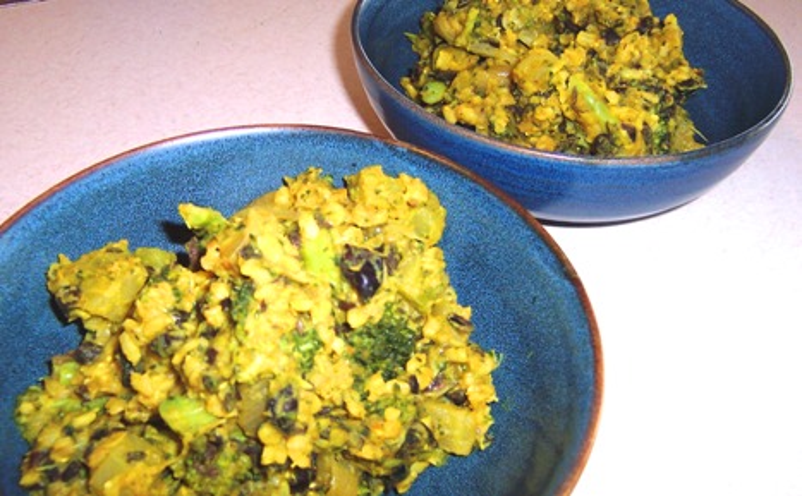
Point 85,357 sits 0.349 metres from the camera.
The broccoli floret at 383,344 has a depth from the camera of 0.340 metres.
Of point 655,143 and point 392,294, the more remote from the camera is point 655,143.
